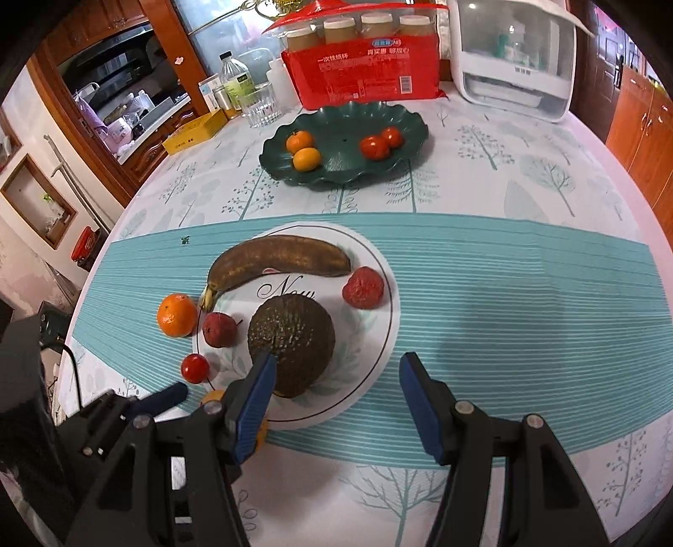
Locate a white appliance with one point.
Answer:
(515, 63)

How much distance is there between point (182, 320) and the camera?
0.703 ft

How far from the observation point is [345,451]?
15.7 centimetres

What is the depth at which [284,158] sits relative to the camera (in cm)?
33.1

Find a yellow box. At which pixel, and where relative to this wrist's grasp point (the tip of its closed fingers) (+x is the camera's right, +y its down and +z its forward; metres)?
(192,133), offset (-0.376, -0.438, 0.364)

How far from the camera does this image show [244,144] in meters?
0.425

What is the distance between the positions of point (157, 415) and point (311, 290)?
6.72 inches

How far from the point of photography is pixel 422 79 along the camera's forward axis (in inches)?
13.49

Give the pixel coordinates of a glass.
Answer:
[261, 105]

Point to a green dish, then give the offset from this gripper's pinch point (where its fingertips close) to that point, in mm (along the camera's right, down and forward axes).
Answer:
[345, 168], offset (9, -187, 168)

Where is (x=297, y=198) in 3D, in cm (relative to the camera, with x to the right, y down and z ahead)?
(-4.9, -10.9, 29.5)

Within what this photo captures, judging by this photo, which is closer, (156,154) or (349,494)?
(349,494)

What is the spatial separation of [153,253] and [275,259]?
0.841 ft

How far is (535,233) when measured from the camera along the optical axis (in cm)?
20.4

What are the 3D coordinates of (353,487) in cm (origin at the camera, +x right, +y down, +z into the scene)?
(1.1, 14.0, 14.2)

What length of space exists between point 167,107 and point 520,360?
208.0cm

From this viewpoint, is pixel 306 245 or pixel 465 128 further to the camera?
pixel 465 128

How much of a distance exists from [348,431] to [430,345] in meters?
0.088

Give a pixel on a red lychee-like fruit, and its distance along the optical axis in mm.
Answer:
[363,288], 187 mm

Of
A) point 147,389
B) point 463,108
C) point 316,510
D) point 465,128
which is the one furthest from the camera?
point 463,108

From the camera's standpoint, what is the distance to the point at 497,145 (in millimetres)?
279

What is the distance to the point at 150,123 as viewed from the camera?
1046 mm
